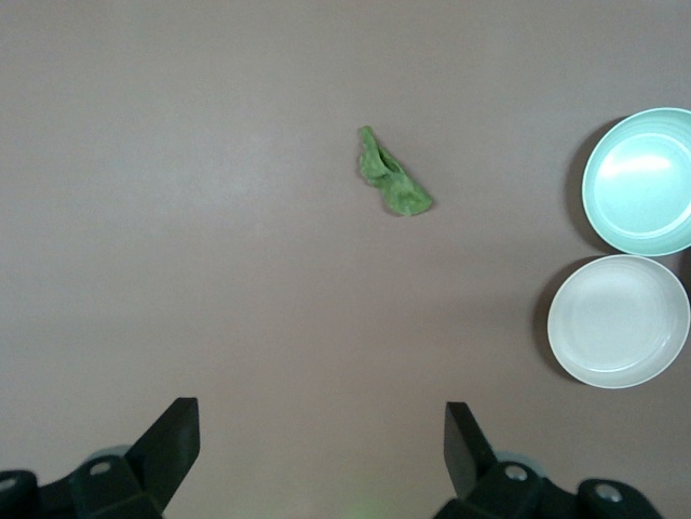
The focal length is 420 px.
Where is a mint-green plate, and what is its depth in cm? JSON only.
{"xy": [637, 178], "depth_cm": 58.2}
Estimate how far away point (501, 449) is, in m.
0.654
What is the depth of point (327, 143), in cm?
60.1
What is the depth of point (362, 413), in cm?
65.7
